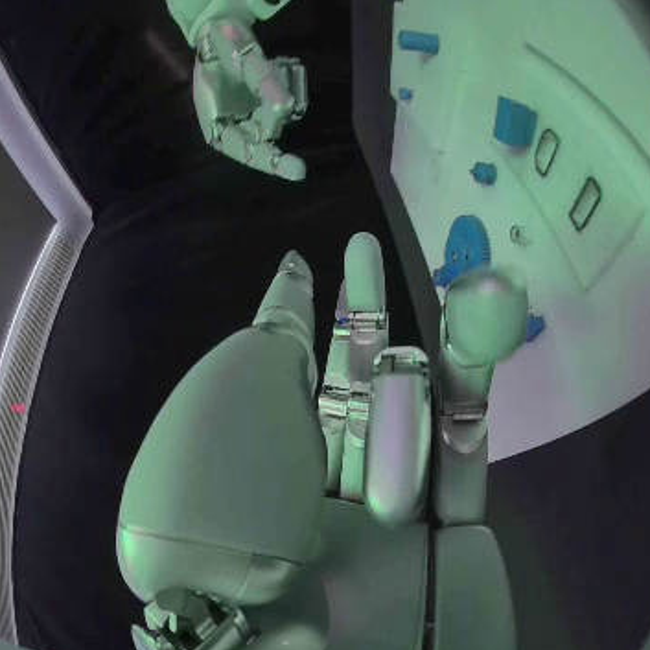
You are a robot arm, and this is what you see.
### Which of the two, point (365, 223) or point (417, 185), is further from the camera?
point (365, 223)

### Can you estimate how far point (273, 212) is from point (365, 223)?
12.3 inches

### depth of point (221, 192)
34.6 inches

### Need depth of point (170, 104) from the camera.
31.5 inches

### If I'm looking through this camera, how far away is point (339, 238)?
30.7 inches

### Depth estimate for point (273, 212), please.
32.5 inches

